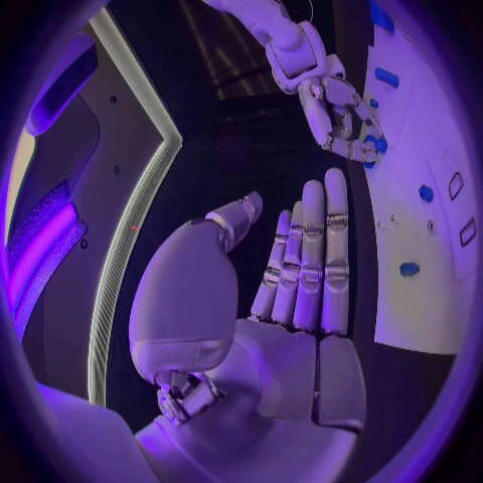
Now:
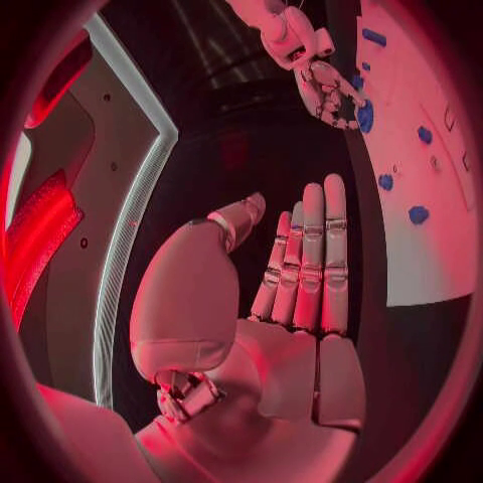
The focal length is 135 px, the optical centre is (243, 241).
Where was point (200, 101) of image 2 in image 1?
[206, 110]
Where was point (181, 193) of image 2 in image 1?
[183, 203]
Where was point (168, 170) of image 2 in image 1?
[171, 177]
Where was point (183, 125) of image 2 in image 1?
[187, 133]
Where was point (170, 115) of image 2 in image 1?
[175, 121]
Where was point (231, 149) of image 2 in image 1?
[234, 163]
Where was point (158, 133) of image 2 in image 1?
[162, 139]
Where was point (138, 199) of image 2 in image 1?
[139, 204]
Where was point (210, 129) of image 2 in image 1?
[214, 140]
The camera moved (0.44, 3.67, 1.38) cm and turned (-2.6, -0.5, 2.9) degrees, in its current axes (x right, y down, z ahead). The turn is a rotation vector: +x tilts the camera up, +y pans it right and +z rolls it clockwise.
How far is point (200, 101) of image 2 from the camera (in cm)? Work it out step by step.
Same point in image 1: (206, 110)
Lens distortion: too large to triangulate
Estimated depth ~ 103.5 cm
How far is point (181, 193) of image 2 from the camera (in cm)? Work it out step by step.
Same point in image 1: (183, 203)
Lens distortion: too large to triangulate
Estimated depth ~ 91.3 cm
